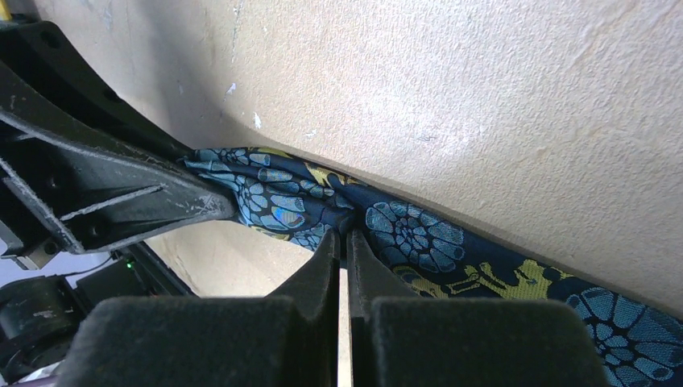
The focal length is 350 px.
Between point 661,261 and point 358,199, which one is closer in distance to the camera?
point 661,261

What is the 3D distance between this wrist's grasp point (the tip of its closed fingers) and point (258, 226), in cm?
4.6

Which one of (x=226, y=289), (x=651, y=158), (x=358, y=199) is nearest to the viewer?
(x=651, y=158)

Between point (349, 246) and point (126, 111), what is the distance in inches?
5.48

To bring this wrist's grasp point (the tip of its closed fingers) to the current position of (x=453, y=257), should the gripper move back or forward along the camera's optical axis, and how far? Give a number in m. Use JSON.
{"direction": "back", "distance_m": 0.034}

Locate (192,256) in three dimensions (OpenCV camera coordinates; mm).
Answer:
(-141, 52, 316)

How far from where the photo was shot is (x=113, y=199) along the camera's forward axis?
16.3 cm

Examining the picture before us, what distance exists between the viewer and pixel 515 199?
0.340 feet

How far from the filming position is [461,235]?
0.111m

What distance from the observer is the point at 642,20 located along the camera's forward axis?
7.2cm

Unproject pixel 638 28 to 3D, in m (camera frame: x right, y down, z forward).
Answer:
(0.061, -0.036, 0.072)

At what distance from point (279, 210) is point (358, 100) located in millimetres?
62

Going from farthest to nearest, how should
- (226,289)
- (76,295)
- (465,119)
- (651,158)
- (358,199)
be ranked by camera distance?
1. (76,295)
2. (226,289)
3. (358,199)
4. (465,119)
5. (651,158)

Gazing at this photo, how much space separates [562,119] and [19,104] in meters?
0.194

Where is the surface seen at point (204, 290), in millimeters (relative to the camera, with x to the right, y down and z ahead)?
(-137, 87, 334)

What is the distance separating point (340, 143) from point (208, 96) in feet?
0.308

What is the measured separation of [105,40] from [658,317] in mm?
332

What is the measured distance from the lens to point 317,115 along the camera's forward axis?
14.3cm

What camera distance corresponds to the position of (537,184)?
0.321 feet

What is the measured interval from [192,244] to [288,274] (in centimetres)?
13.5

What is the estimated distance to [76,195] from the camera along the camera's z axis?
16.7 cm

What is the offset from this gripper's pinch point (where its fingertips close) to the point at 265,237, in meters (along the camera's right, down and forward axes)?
(-0.049, 0.008, 0.063)

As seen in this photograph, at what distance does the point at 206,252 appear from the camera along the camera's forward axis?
0.945 ft

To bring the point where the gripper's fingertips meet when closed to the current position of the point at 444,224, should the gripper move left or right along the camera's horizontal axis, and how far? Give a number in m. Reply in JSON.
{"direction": "right", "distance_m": 0.033}

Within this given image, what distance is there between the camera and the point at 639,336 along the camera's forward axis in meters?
0.088

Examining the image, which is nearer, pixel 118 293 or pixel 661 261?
pixel 661 261

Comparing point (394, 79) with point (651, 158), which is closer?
point (651, 158)
